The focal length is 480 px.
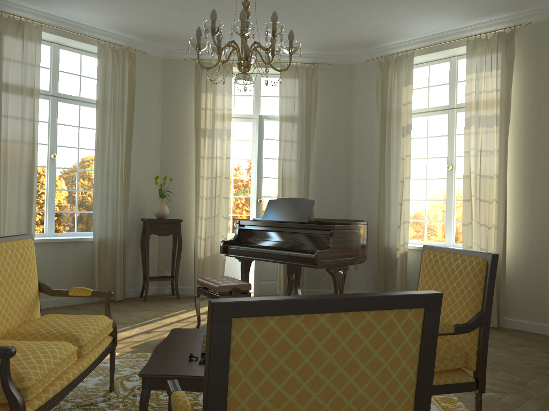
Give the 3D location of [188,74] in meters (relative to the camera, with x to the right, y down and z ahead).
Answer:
(-1.28, -1.94, 7.05)

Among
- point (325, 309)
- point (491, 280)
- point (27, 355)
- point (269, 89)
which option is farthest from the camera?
point (269, 89)

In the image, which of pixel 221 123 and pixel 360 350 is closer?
pixel 360 350

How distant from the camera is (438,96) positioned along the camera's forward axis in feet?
21.2

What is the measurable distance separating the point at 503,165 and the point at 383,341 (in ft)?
15.9

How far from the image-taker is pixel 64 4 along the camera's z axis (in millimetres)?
5480

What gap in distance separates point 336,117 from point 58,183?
4003 millimetres

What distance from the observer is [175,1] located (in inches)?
209

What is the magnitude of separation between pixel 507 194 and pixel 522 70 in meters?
1.43

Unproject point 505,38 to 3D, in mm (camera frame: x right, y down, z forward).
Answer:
(2638, -1905, 5423)

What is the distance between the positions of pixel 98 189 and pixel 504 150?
196 inches

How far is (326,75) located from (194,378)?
18.6ft

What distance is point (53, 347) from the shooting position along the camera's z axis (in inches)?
95.9

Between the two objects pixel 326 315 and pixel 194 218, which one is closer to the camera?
pixel 326 315

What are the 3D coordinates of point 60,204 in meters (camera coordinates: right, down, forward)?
(-2.84, -0.02, 6.31)

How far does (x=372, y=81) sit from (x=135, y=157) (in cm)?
356

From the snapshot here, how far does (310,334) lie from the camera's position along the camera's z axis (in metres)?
1.23

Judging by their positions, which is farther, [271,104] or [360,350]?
[271,104]

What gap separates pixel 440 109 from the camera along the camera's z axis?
6.46 metres

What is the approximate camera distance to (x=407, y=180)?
624 cm

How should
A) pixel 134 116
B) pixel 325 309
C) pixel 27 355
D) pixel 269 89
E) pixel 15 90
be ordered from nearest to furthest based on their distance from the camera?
pixel 325 309 < pixel 27 355 < pixel 15 90 < pixel 134 116 < pixel 269 89

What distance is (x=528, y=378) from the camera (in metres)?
3.81

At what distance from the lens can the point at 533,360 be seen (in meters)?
4.27
